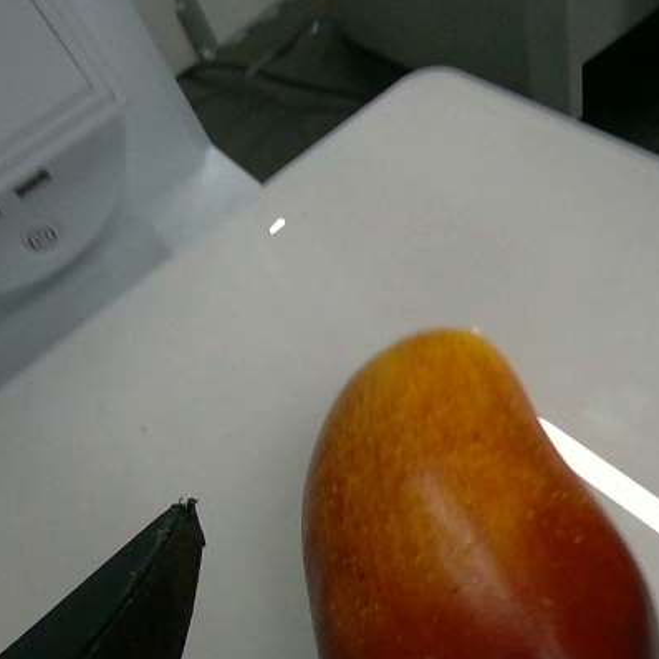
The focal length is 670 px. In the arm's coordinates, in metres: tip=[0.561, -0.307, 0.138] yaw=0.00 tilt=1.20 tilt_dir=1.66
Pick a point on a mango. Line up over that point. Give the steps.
Mango: pixel (474, 560)
Where the gripper would land: (477, 541)
Gap right in the picture ≈ -0.001 m
Gap up in the picture ≈ -0.003 m
Picture right, in the arm's axes = (cos(yaw), sin(yaw)) = (cos(0.00), sin(0.00)) = (1.000, 0.000)
Picture up, in the arm's axes = (-sin(yaw), cos(yaw)) = (0.000, 1.000)
Move = gap right * picture right + gap up * picture up = -0.001 * (1.000, 0.000) + (-0.003) * (0.000, 1.000) = (-0.001, -0.003) m
Goal = tip + move = (0.561, -0.307) + (-0.001, -0.003) = (0.560, -0.310) m
Length of the move = sqrt((-0.001)^2 + (-0.003)^2) = 0.003 m
Lined up before moving (within 0.02 m)? 0.003 < 0.02, so yes
